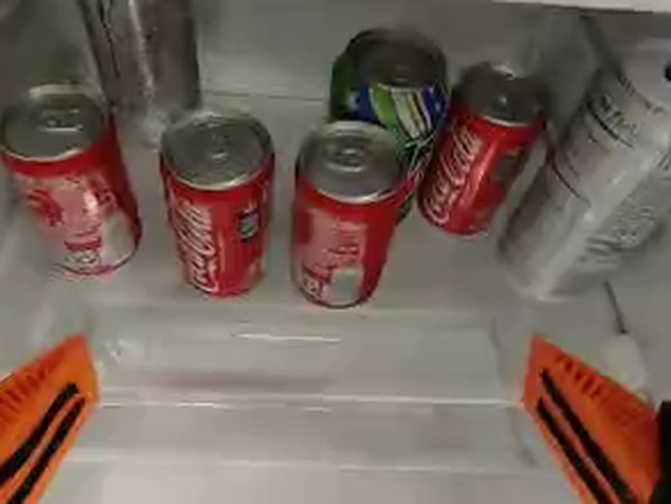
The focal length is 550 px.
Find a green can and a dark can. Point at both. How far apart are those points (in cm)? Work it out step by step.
Green can: pixel (390, 74), depth ≈ 29.0 cm
Dark can: pixel (53, 131), depth ≈ 26.7 cm
Gap across the image ≈ 17.1 cm
Depth gap = 29.0 − 26.7 = 2.3 cm
Distance = √(gap across the image² + depth gap²) = √(17.1² + 2.3²) = 17.3 cm
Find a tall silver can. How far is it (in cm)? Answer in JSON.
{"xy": [660, 117], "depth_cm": 23.1}
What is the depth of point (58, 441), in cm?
15.8
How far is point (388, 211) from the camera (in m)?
0.268
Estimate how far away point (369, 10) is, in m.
0.400
